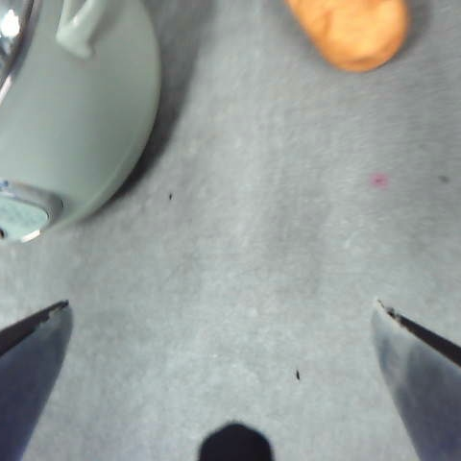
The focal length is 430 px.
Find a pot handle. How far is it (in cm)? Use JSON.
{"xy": [76, 26], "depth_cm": 25.2}
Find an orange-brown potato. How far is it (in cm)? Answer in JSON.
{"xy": [358, 34], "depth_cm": 25.8}
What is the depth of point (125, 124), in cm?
31.3
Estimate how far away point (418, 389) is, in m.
0.107
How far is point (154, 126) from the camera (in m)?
0.371
